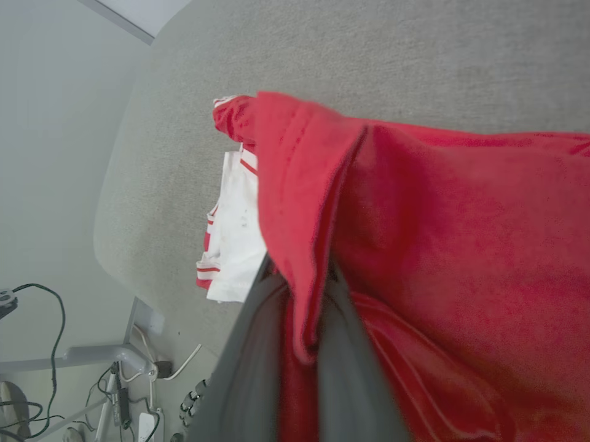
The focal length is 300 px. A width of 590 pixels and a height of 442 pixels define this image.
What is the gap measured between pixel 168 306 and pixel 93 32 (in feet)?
3.103

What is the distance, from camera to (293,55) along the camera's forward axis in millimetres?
264

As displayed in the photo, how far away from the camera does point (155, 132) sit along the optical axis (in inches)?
16.48

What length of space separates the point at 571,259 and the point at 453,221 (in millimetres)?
45

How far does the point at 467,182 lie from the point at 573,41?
0.097 m

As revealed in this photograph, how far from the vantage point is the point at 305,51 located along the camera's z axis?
0.256 metres

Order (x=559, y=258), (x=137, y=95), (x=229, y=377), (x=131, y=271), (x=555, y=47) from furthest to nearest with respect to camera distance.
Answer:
(x=137, y=95) → (x=131, y=271) → (x=555, y=47) → (x=559, y=258) → (x=229, y=377)

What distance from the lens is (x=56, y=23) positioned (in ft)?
2.605

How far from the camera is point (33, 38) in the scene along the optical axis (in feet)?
2.550

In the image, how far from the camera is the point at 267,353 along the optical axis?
63 mm

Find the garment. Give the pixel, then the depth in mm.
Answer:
(458, 233), 124 mm

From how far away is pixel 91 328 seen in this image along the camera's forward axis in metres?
1.063

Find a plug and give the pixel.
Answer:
(148, 425)

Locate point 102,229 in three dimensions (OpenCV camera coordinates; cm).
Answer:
(-31.9, 1.4, 49.3)

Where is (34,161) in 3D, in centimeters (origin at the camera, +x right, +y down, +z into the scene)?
(-79.4, -18.1, 88.9)

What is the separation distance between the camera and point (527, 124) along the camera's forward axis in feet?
0.474

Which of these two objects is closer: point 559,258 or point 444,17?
point 559,258

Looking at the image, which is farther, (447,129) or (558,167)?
(447,129)
